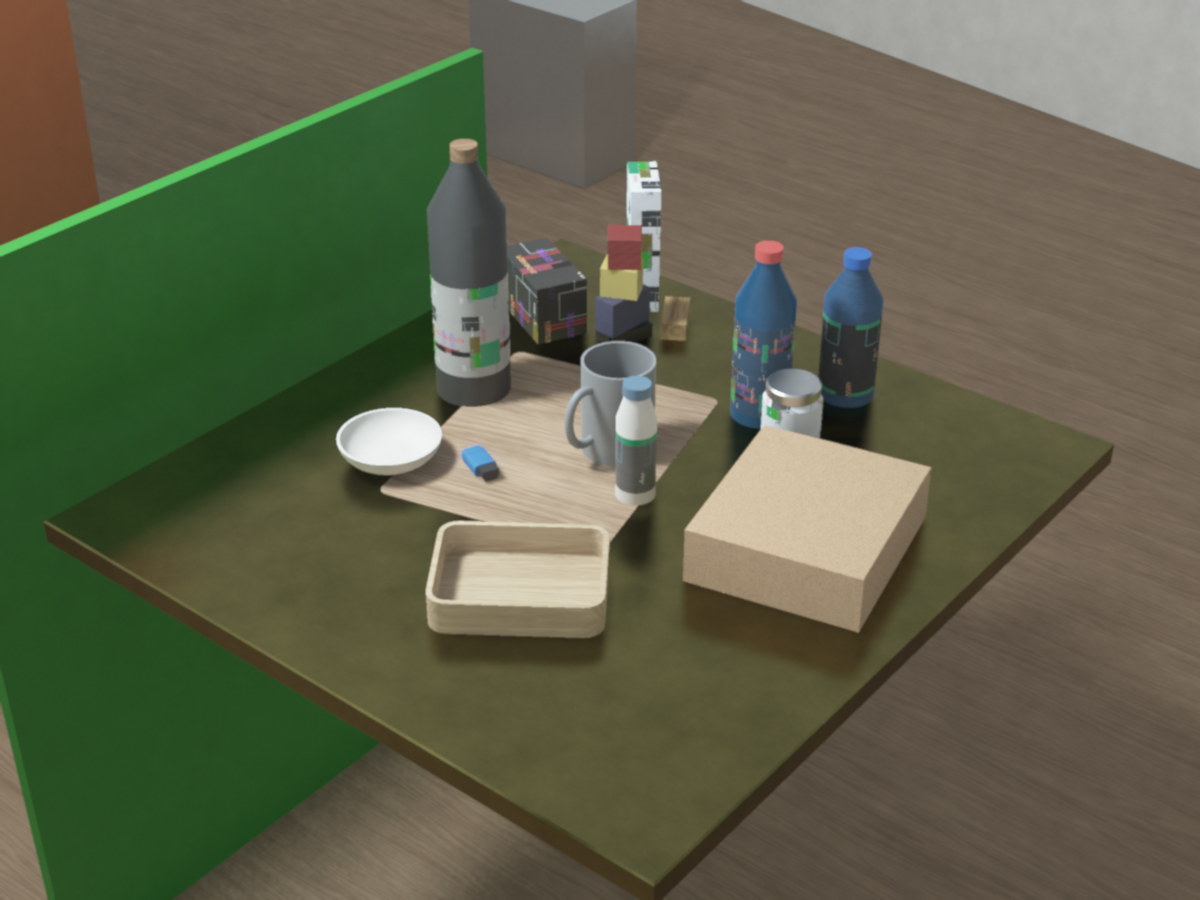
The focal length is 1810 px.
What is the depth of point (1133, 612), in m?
3.090
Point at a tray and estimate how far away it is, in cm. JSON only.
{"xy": [519, 579], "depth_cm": 183.1}
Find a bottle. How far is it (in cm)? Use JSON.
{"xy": [636, 443], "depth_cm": 190.0}
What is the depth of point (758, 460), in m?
1.900
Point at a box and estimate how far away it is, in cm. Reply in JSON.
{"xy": [807, 527], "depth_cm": 180.0}
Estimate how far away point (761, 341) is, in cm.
201.0
